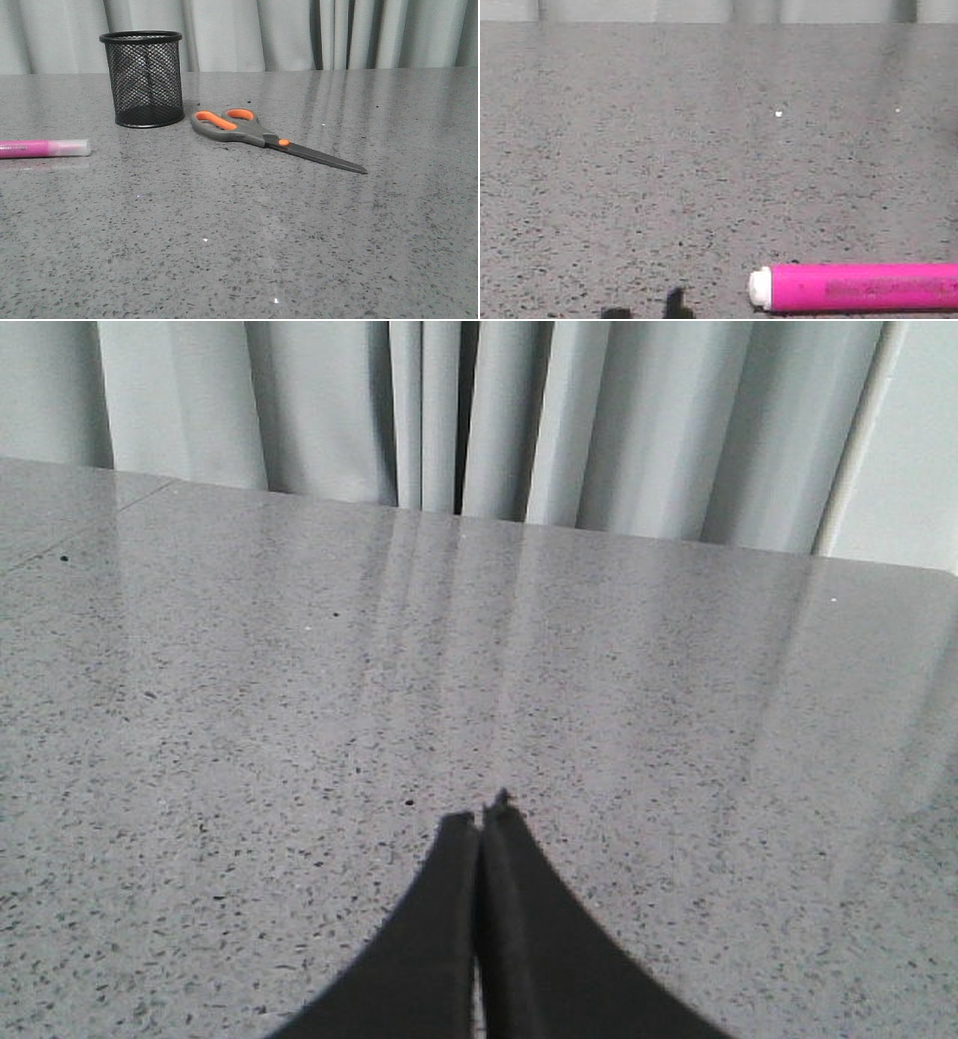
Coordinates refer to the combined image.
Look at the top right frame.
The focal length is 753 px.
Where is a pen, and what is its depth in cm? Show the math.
Pixel: (933, 287)
Opposite edges: (937, 264), (937, 310)
Size in the image = 310 − 264 = 46 px
Actual size ≈ 1.6 cm
Distance = focal length × actual size / size in the image = 753 × 1.6 / 46 = 26.2 cm
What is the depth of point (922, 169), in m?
0.37
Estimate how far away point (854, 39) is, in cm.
58.2
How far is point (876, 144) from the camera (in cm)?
39.8
